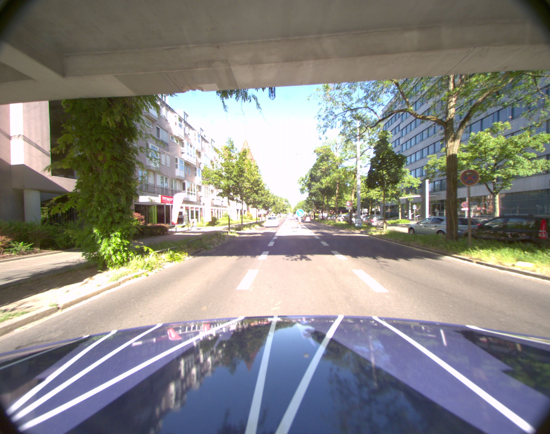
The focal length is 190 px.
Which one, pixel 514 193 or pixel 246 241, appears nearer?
pixel 246 241

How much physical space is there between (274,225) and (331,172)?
1524 centimetres

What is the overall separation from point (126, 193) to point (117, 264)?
203 cm

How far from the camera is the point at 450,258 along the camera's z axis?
282 inches

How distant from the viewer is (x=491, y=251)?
646 cm

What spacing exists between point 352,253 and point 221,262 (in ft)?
18.1

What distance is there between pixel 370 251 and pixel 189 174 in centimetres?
2788

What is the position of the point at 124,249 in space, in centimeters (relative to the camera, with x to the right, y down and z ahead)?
(-443, 88, 564)

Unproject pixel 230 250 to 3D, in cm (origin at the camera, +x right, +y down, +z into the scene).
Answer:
(-232, 159, 976)

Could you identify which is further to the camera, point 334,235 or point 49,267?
point 334,235

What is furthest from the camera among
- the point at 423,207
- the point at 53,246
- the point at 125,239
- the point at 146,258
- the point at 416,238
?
the point at 423,207

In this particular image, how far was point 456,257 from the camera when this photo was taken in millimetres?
7036

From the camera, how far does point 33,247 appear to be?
24.6 feet

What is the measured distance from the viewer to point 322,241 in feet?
39.2

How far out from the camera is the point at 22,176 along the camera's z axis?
9056mm

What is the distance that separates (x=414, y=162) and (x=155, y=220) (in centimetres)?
5172

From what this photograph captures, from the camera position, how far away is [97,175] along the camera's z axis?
17.3 feet

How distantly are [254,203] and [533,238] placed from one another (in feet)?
82.1

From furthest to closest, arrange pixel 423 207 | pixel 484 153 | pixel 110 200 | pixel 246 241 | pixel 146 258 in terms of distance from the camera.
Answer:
pixel 423 207 → pixel 484 153 → pixel 246 241 → pixel 146 258 → pixel 110 200

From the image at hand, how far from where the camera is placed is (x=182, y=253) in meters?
8.04

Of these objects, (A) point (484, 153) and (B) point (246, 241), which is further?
(A) point (484, 153)

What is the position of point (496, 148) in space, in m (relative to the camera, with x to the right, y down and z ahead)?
(20.49, -6.56, 17.95)

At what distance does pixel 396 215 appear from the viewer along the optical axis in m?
51.9
